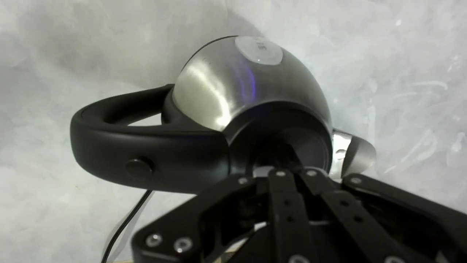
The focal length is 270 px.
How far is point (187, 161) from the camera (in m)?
0.156
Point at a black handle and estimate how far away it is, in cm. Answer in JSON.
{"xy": [166, 157], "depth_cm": 15.6}
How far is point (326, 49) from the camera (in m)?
0.368
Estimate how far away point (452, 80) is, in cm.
40.3
